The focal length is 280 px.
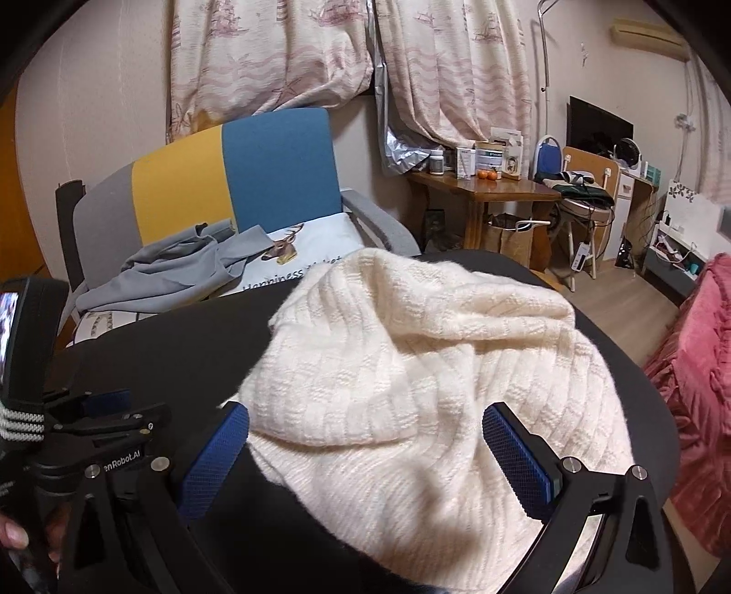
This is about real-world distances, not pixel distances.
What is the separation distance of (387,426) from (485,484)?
7.9 cm

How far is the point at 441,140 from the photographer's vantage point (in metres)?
0.999

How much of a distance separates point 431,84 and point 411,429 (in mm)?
1288

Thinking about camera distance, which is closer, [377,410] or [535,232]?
[377,410]

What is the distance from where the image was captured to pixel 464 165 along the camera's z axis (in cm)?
96.7

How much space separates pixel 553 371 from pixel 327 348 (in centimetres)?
19.6

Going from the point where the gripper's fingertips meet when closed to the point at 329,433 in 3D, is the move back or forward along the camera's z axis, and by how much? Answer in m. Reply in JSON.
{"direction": "forward", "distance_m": 0.053}

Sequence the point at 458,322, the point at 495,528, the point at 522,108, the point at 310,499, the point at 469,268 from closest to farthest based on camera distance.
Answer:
the point at 495,528 < the point at 310,499 < the point at 458,322 < the point at 469,268 < the point at 522,108

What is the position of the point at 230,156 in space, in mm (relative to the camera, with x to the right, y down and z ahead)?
(-457, -551, 754)

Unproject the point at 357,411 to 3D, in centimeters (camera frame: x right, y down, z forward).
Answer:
(-0.5, 6.4, 18.9)

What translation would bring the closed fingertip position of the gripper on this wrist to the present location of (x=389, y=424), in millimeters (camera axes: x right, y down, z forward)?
(15, 33, 49)

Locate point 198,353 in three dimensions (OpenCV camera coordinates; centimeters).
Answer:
(-23.3, 4.8, 34.2)

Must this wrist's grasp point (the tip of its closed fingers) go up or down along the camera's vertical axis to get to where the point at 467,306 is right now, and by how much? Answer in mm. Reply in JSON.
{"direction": "up", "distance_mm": 48}

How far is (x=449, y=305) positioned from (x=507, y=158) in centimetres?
119.9

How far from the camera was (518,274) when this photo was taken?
1.479 ft

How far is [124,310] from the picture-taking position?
0.618 meters

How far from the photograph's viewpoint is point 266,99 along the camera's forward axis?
2.573ft

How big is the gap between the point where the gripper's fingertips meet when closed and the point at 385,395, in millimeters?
72

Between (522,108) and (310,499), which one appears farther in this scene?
(522,108)

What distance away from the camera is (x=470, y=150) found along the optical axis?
3.079 ft

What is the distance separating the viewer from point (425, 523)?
5.34 inches

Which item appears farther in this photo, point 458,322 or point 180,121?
point 180,121

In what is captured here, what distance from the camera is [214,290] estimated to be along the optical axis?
0.673 meters

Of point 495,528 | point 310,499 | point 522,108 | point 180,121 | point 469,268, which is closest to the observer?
point 495,528

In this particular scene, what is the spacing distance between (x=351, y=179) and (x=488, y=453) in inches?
49.59

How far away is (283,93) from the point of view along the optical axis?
0.780 meters

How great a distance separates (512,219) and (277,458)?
119.9cm
